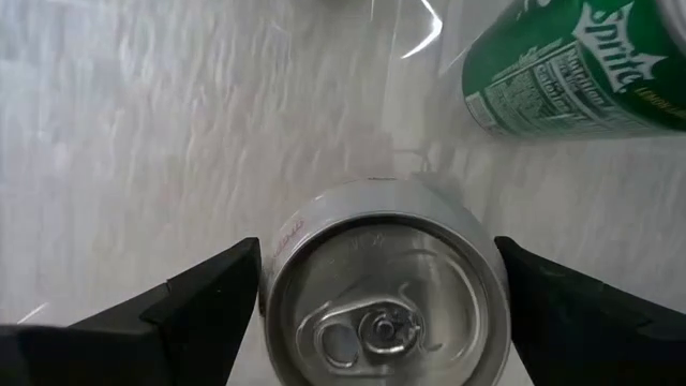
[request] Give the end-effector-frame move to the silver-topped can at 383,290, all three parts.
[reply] right by 0 mm / down by 1 mm / back by 16 mm
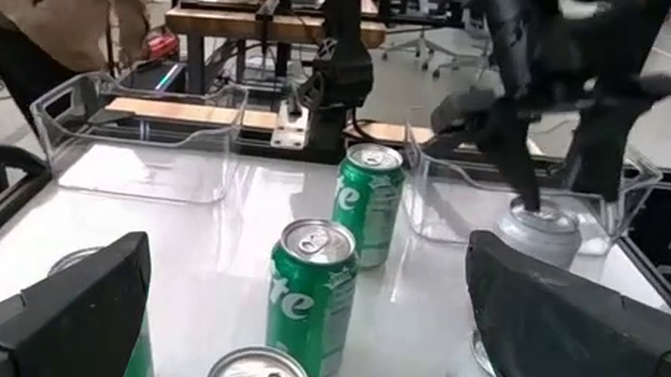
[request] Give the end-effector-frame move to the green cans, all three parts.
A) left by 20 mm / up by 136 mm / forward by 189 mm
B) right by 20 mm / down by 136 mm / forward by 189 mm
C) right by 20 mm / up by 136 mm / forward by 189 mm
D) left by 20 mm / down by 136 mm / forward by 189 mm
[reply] B
